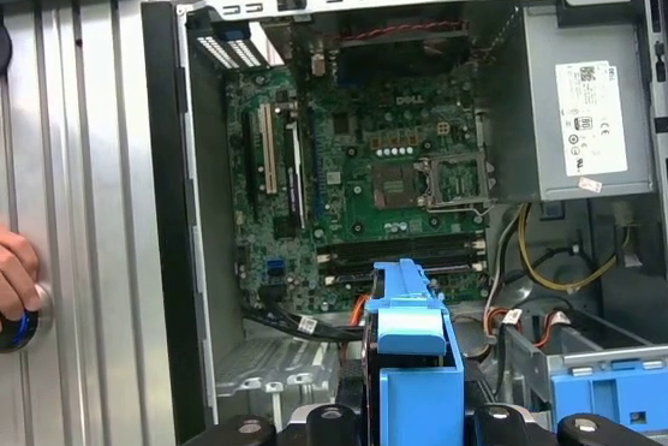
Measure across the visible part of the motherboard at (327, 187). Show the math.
Physical span ≈ 24.6 cm
Opposite edges: (233, 194), (489, 177)
Span in the image = sqrt((489 - 233)^2 + (194 - 177)^2) = 257 px
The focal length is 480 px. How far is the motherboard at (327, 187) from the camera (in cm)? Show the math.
Depth = focal length * physical span / span in the image = 480 * 24.6 / 257 = 45.9 cm
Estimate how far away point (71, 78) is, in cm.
49.0
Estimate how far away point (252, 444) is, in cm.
10.1
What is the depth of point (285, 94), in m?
0.47
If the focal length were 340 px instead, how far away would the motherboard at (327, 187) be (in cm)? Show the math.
Depth = focal length * physical span / span in the image = 340 * 24.6 / 257 = 32.5 cm
